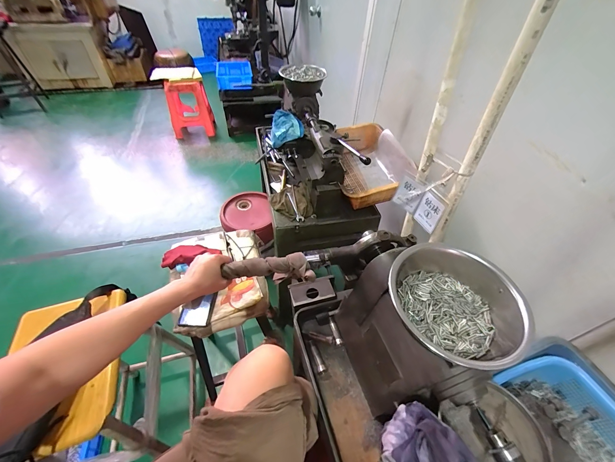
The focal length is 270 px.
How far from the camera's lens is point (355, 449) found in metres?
0.514

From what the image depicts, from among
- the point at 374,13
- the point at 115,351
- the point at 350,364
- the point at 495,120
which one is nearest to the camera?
the point at 115,351

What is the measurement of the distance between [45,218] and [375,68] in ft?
7.599

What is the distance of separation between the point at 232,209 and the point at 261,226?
0.716ft

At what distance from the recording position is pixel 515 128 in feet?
2.196

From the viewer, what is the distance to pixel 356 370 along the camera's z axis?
598 mm

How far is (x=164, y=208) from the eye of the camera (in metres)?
2.019

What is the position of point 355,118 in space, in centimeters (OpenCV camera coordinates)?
(30.4, -71.6, 171.1)

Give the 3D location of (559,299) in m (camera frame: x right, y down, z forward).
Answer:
(0.610, 0.165, 0.647)

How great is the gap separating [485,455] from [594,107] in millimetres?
671

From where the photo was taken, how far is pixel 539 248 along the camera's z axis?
687 mm

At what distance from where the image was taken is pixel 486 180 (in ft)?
2.584

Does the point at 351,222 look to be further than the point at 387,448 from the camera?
Yes

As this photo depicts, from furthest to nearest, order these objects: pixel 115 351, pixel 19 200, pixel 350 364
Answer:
pixel 19 200 → pixel 350 364 → pixel 115 351

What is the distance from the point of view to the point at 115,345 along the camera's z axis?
36.0 centimetres

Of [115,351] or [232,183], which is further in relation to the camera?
[232,183]

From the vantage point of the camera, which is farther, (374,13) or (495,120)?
(374,13)

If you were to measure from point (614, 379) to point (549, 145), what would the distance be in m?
0.512

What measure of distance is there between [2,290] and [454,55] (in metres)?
2.195

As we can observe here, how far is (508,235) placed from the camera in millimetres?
760

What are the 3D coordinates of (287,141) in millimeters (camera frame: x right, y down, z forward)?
(-71, -313, 940)

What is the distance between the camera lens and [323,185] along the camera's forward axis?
2.899 feet

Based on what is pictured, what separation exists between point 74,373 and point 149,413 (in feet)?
1.674
